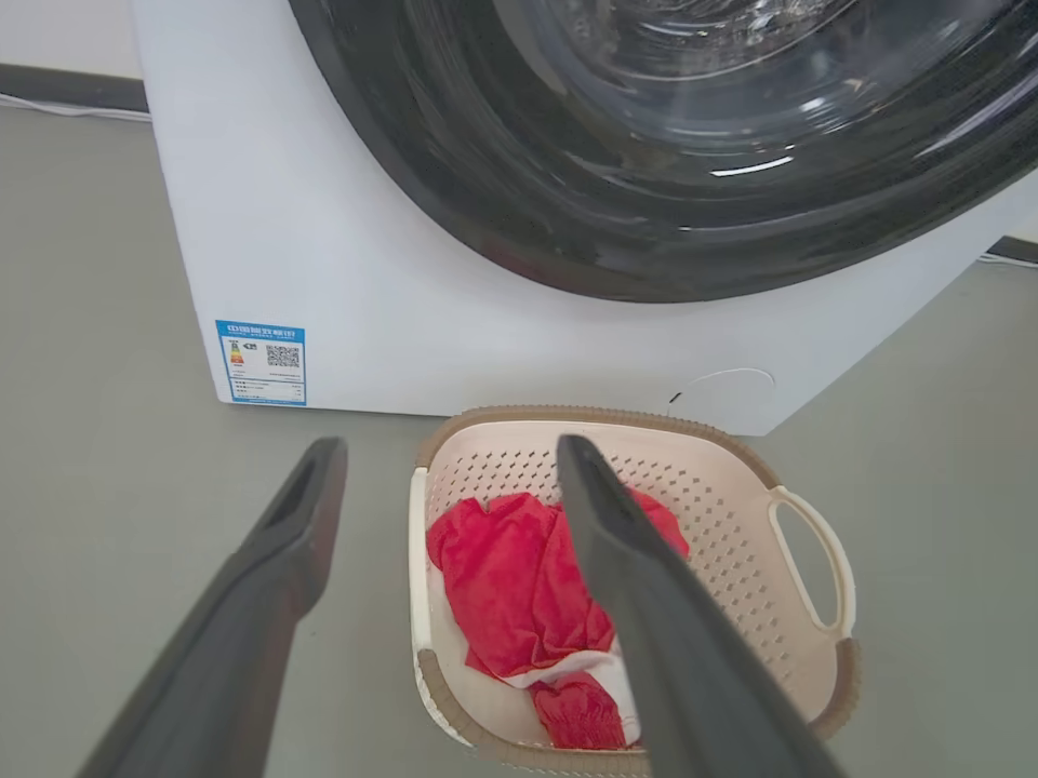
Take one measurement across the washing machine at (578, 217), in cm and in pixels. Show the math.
Real span ~ 63.9 cm
Edge pixels: (174, 217), (1021, 217)
Span in the image = 1021 - 174 = 847 px
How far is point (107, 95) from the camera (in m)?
0.90
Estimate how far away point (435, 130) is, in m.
0.29
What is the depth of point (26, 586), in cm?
43.4
